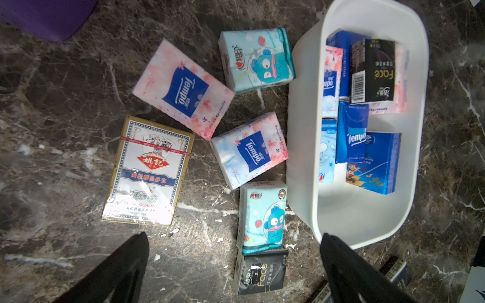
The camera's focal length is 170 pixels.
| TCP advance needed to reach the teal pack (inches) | 3 |
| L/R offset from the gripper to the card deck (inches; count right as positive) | -3 |
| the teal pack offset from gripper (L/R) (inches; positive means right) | 1 |
